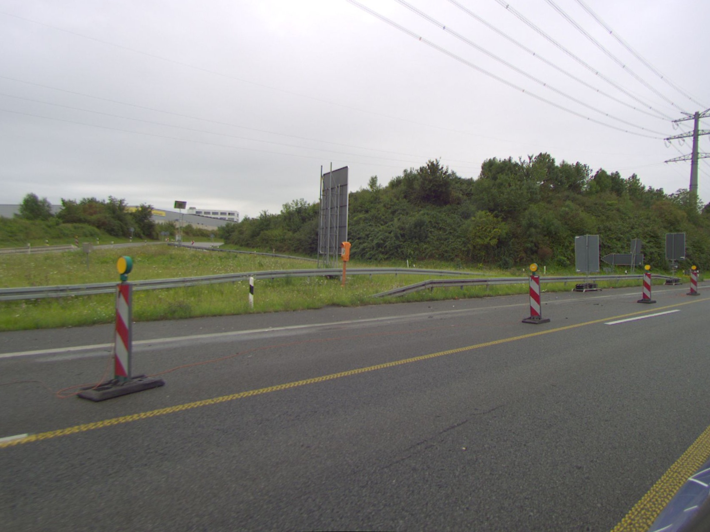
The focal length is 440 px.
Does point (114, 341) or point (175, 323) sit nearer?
point (114, 341)

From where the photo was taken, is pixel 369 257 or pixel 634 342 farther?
pixel 369 257

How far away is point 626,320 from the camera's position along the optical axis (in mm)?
11551

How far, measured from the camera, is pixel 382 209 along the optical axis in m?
63.2

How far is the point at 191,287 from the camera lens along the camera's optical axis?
1496 cm

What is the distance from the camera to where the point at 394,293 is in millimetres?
16610

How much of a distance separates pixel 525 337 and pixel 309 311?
19.9 ft

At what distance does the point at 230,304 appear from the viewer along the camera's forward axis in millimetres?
12626

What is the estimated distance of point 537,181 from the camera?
65.7 m

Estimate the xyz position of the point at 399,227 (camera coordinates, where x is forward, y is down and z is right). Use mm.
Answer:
(58469, -4945, 5894)

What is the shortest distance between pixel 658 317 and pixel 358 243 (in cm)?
4778

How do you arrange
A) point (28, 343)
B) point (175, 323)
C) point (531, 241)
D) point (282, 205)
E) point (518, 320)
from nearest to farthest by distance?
point (28, 343) < point (175, 323) < point (518, 320) < point (531, 241) < point (282, 205)

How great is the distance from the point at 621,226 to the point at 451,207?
23.0 m

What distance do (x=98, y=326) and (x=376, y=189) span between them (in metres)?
60.9

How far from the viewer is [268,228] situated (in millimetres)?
72026

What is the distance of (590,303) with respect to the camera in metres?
16.1

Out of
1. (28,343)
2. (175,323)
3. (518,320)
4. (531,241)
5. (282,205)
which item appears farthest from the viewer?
(282,205)

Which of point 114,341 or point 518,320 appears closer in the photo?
point 114,341

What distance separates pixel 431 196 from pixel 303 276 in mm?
48753

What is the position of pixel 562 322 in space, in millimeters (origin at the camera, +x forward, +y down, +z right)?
(10939, 1331, 5118)

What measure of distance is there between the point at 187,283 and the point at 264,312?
4.43m

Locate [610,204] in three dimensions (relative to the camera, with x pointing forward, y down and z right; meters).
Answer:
(67.71, -9.03, 39.08)

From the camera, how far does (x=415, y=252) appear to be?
55560 millimetres
